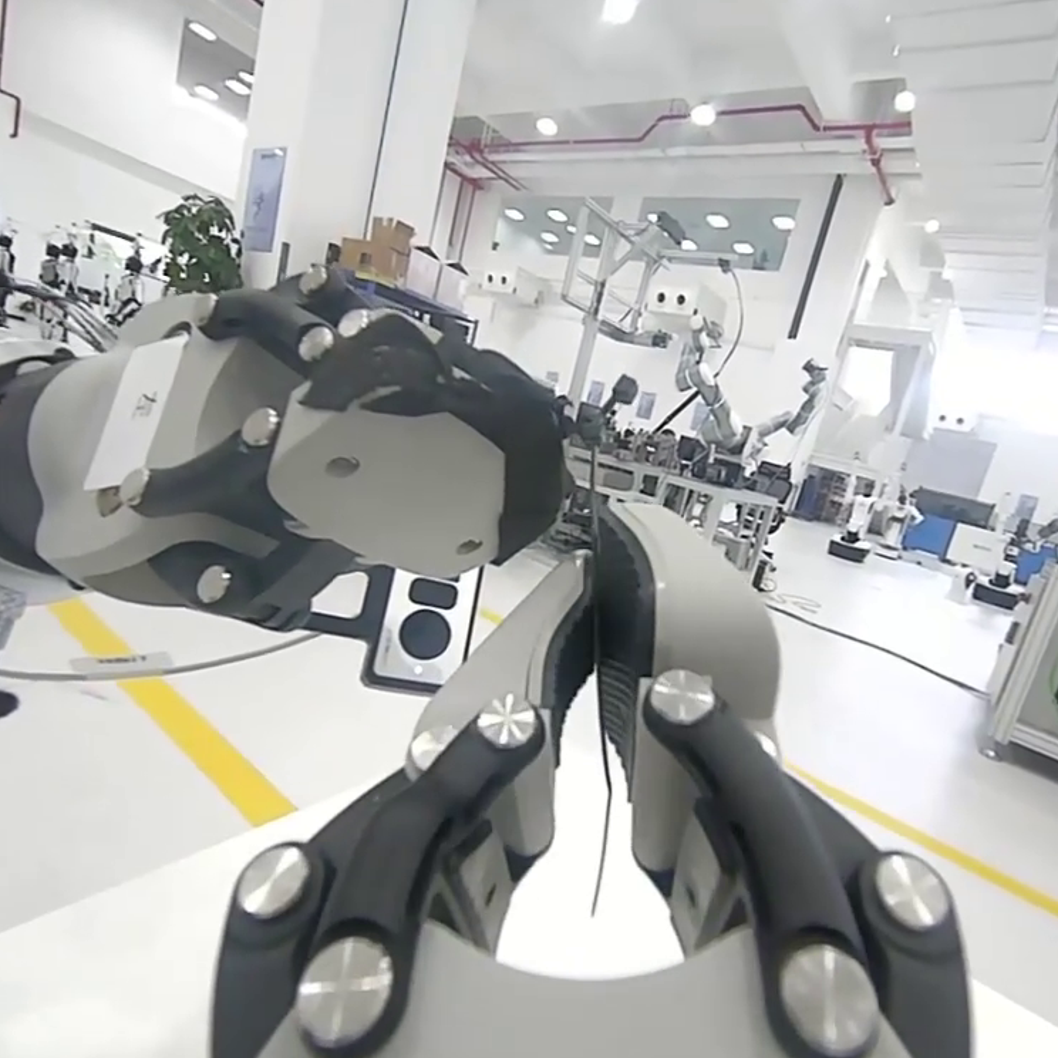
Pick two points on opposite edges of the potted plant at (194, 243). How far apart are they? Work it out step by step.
Physical size ~ 52.0 cm
Endpoints: (165, 245), (239, 241)
Size in pixels = sqrt((239 - 165)**2 + (245 - 241)**2) = 74 px
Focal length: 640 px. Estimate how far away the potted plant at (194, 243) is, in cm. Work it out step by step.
Distance from the camera = focal length * physical size / size in pixels = 640 * 52.0 / 74 = 449.7 cm
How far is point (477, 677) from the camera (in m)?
0.09
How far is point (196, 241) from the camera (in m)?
4.69
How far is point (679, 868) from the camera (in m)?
0.09
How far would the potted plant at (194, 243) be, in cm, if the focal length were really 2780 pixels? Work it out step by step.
Distance from the camera = focal length * physical size / size in pixels = 2780 * 52.0 / 74 = 1953.5 cm
